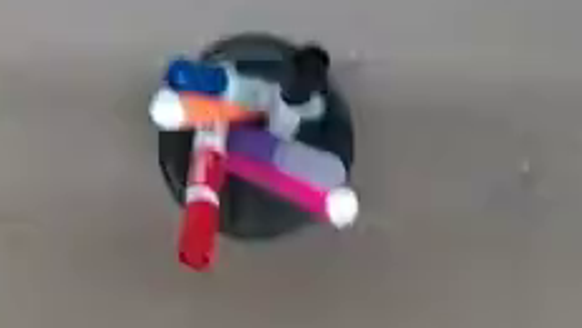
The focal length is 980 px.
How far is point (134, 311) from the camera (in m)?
0.563
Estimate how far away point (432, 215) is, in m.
0.547
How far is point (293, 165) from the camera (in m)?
0.440
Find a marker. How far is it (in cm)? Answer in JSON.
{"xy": [207, 162], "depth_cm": 44.5}
